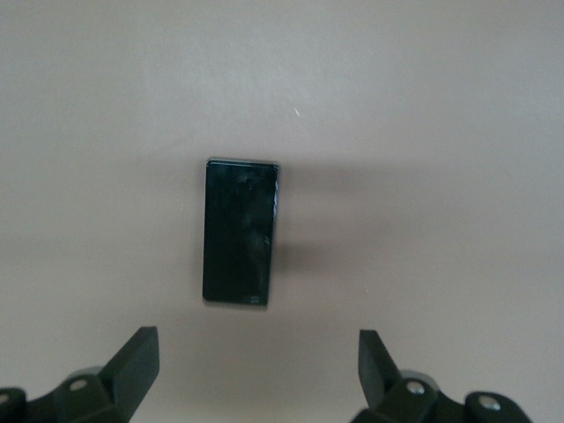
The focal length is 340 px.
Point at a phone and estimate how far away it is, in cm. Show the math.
Location: (241, 187)
Edge pixels: (235, 302), (243, 160)
Span in pixels = sqrt((243 - 235)**2 + (302 - 160)**2) = 142 px
Real span ~ 15.4 cm
Depth = focal length * real span / span in pixels = 340 * 15.4 / 142 = 36.9 cm
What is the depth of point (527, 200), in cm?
35.1
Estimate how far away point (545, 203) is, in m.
0.35
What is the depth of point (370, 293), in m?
0.38
